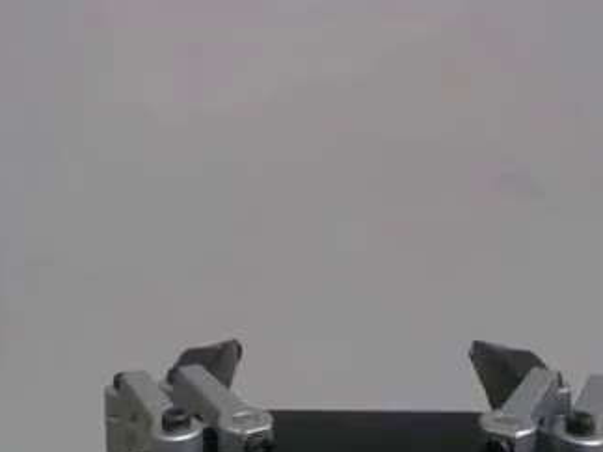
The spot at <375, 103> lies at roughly 0.469 meters from the camera.
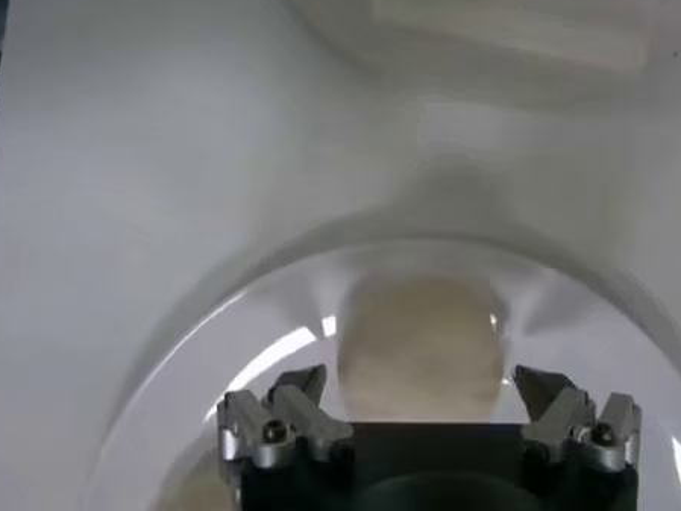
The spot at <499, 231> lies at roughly 0.252 meters from the camera.
